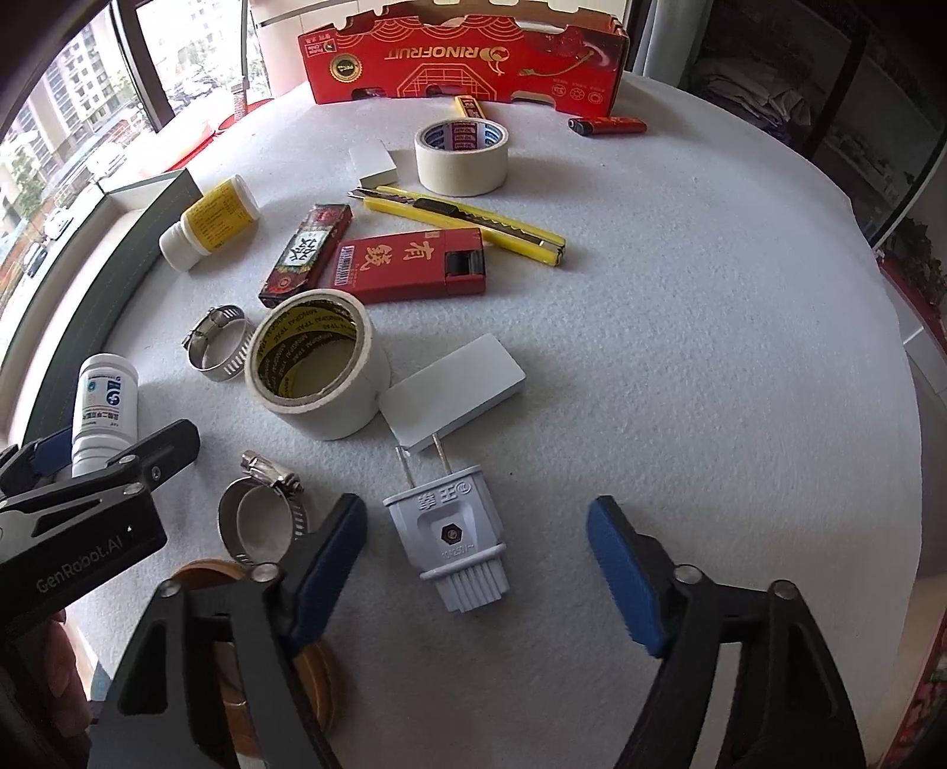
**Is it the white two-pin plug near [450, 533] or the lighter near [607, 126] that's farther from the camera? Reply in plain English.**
That's the lighter.

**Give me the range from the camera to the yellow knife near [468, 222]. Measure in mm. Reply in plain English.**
I'd say 160 mm.

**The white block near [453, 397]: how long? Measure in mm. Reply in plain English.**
Looks like 50 mm.

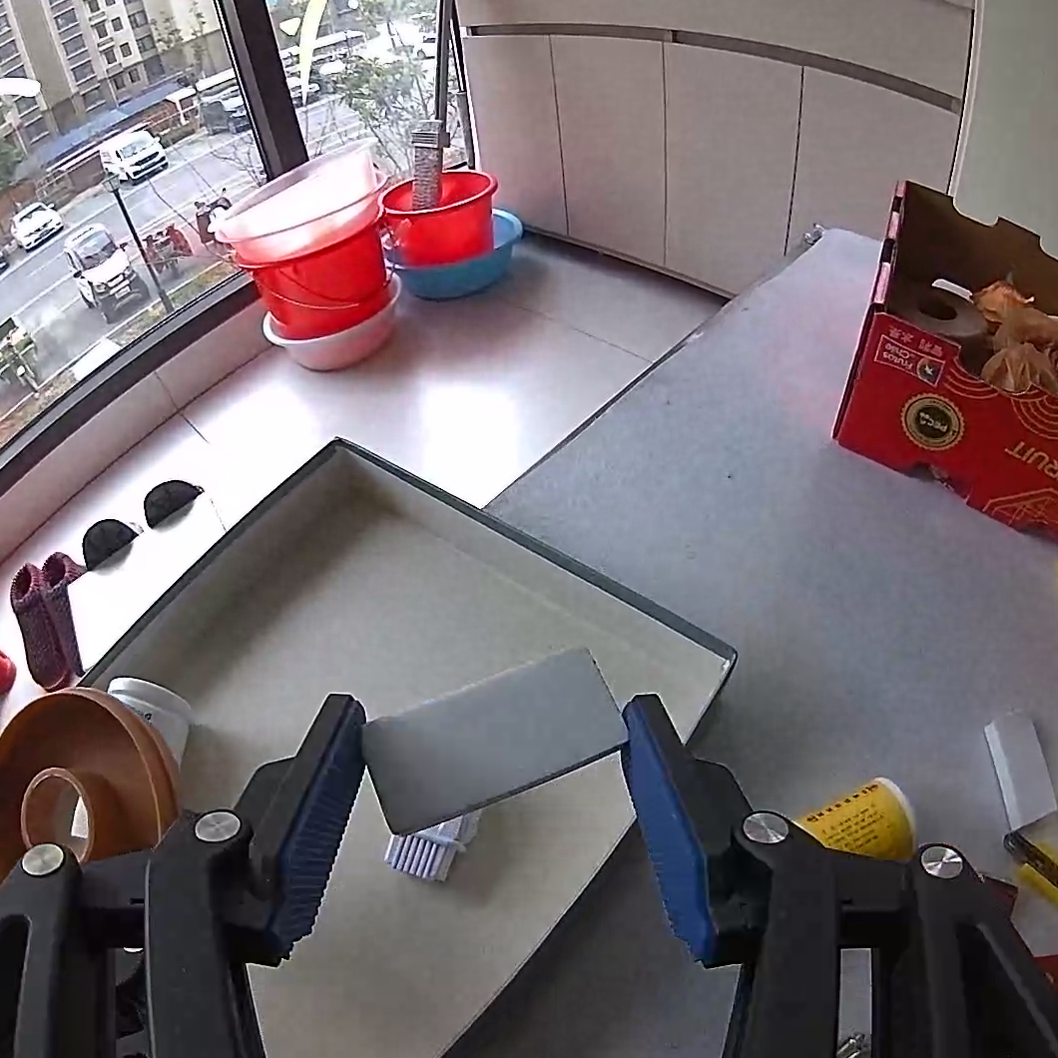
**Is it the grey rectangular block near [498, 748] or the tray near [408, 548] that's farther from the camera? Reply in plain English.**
That's the tray.

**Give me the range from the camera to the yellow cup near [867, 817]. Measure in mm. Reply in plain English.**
I'd say 158 mm.

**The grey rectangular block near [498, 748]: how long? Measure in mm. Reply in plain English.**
Looks like 50 mm.

